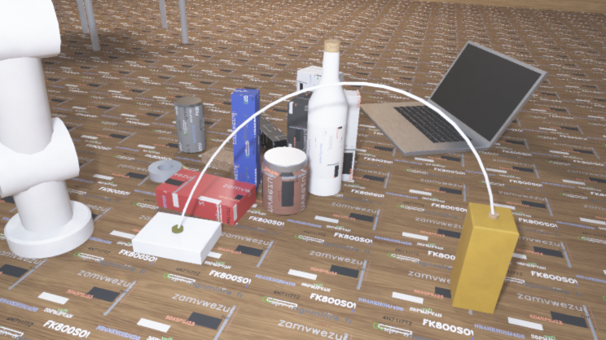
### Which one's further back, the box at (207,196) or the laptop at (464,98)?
In this photo, of the box at (207,196) and the laptop at (464,98), the more distant one is the laptop.

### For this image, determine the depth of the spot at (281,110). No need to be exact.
The spot at (281,110) has a depth from the camera of 135 cm.

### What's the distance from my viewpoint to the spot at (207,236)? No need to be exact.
Measured from the camera, the spot at (207,236) is 74 cm away.

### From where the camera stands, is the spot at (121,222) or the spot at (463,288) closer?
Checking the spot at (121,222) against the spot at (463,288), the one with less depth is the spot at (463,288).

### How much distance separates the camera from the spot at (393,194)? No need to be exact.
The estimated depth of the spot at (393,194) from the camera is 94 cm.

